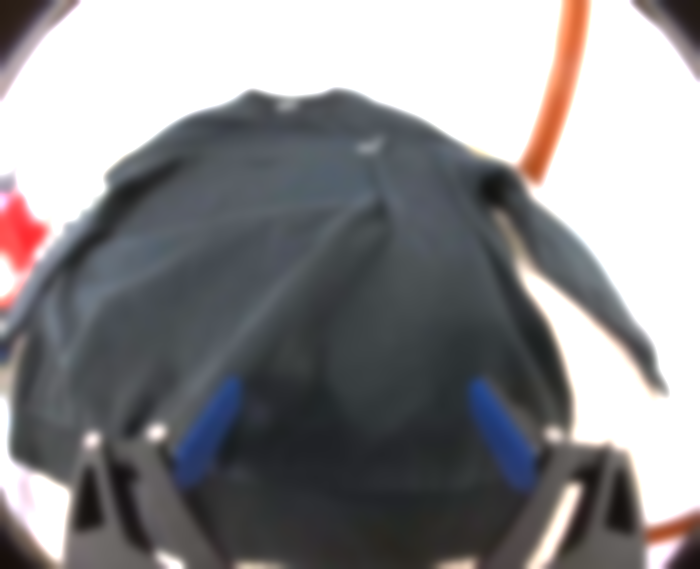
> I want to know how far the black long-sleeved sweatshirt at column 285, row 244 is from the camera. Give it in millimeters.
206 mm
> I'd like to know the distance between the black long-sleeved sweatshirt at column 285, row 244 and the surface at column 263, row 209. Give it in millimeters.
60 mm
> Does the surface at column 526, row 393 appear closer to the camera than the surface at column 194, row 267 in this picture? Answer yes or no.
yes
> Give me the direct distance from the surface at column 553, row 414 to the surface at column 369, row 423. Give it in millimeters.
126 mm
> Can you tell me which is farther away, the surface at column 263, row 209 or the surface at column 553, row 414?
the surface at column 263, row 209
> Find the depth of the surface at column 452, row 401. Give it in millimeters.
138 mm
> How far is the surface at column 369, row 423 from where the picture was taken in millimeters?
127 mm
